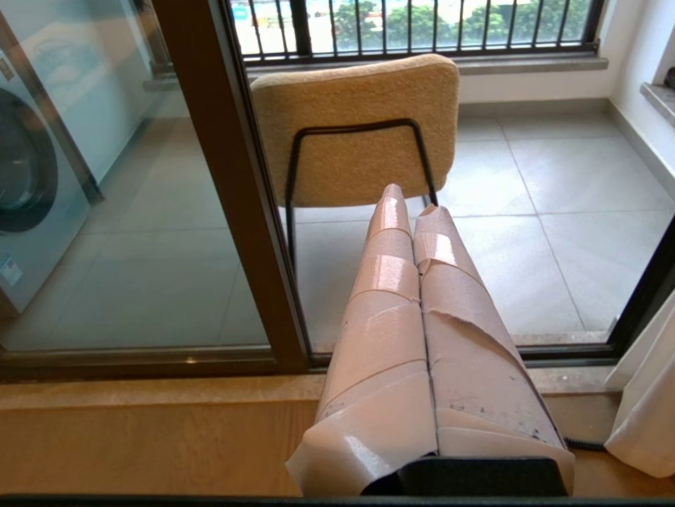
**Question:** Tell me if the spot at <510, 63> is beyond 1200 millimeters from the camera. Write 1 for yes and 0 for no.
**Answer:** 1

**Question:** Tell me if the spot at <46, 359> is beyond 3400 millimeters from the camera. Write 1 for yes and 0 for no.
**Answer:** 0

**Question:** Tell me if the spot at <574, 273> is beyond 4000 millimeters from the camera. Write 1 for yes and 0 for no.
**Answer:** 0

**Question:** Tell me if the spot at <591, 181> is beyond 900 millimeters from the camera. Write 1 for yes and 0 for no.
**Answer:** 1

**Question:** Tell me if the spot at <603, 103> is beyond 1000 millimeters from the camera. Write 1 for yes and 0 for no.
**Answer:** 1

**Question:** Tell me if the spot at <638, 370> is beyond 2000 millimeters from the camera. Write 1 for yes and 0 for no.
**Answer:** 0

